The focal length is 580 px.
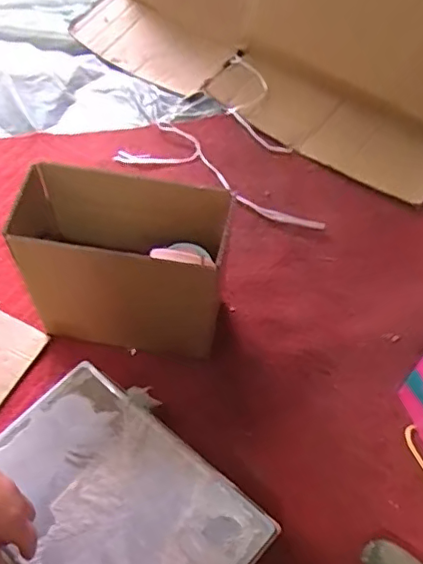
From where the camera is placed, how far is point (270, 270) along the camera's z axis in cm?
100.3

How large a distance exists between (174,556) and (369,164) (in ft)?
2.702

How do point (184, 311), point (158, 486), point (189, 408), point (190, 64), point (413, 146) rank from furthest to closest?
1. point (190, 64)
2. point (413, 146)
3. point (189, 408)
4. point (184, 311)
5. point (158, 486)

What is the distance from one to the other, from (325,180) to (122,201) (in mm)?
473

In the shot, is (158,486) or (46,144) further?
(46,144)

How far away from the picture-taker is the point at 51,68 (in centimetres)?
134.1

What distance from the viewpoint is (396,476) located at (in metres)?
0.787

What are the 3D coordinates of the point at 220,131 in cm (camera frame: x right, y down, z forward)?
(1.8, -29.2, 120.8)

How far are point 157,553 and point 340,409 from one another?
1.190 ft

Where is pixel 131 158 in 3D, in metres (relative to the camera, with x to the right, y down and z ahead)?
(-0.152, -0.229, 1.147)

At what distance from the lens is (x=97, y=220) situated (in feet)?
2.729

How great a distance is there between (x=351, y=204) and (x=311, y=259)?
0.505ft

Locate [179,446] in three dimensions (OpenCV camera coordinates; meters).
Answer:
(-0.040, 0.207, 0.705)

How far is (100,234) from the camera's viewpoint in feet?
2.787

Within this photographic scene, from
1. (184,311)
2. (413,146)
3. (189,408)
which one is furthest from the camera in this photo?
(413,146)

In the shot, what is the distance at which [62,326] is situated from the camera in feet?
2.921

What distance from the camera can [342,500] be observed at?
0.771m

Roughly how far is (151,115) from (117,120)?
7.7 centimetres

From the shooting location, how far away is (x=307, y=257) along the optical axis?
103.8 cm

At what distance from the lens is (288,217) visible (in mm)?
1087

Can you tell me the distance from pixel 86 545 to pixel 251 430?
12.20 inches

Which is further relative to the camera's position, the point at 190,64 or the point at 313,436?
the point at 190,64
